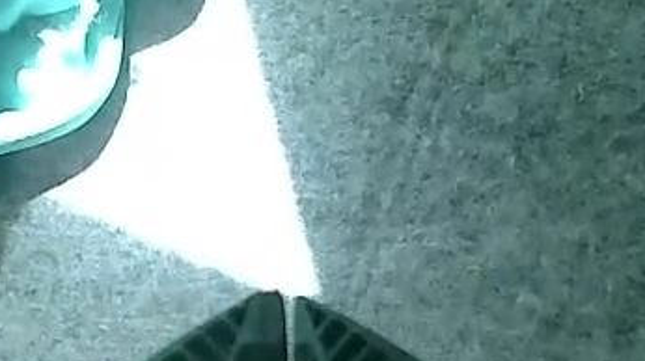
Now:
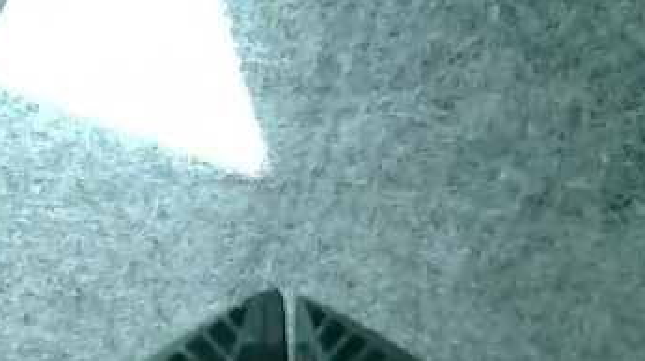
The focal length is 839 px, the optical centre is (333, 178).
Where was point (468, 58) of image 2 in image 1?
[490, 199]
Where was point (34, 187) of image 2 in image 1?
[116, 298]
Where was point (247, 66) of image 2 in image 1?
[302, 200]
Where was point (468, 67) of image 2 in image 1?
[490, 206]
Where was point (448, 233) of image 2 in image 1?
[473, 350]
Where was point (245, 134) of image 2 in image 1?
[298, 258]
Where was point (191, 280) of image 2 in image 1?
out of view
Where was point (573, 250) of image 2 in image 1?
out of view
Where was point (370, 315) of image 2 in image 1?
out of view
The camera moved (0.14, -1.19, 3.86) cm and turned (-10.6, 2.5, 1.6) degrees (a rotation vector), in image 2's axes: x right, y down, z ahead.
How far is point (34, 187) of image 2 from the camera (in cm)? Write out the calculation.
Match in image 1: (116, 298)
Lens distortion: small
With the camera's turn undone = (116, 298) rotated by (10.6, -2.5, -1.6) degrees = (80, 149)
Parallax in x = 80 - 34 = 46 px
Pixels from centre = 80 - 333 = -253 px
Depth = (focal length * move right - pixels from centre * move ahead) / parallax = (839 * 0.14 - (-253) * 3.86) / 46 = (117.46 - (-976.58)) / 46 = 1094.04 / 46 = 23.8 cm
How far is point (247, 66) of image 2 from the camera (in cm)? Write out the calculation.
Match in image 1: (302, 200)
Lens distortion: small
With the camera's turn undone = (302, 200) rotated by (10.6, -2.5, -1.6) degrees = (263, 45)
Parallax in y = 45 - 66 = -21 px
Pixels from centre = 45 - 178 = -133 px
Depth = (focal length * move down - pixels from centre * move ahead) / parallax = (839 * (-1.19) - (-133) * 3.86) / (-21) = (-998.41 - (-513.38)) / (-21) = -485.03 / (-21) = 23.1 cm
